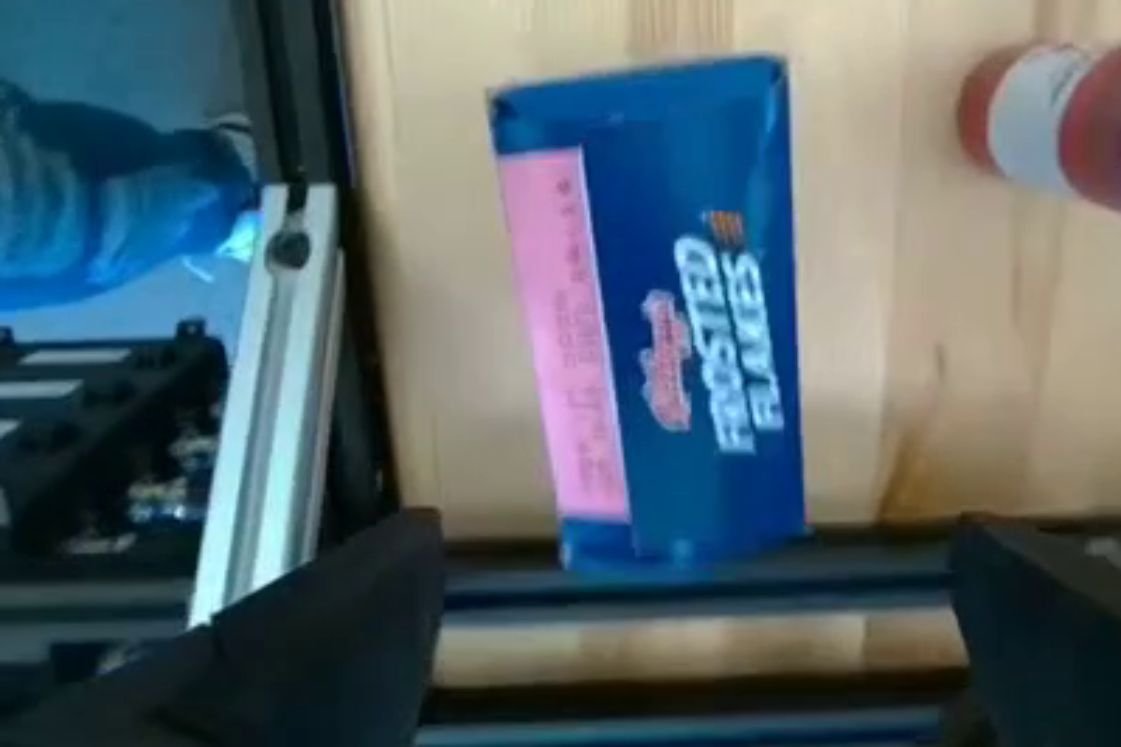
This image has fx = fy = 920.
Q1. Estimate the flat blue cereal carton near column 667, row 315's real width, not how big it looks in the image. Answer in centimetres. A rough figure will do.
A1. 4

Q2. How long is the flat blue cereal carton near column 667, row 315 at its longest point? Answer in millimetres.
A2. 72

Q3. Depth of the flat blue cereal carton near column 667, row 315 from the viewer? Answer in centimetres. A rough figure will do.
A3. 13

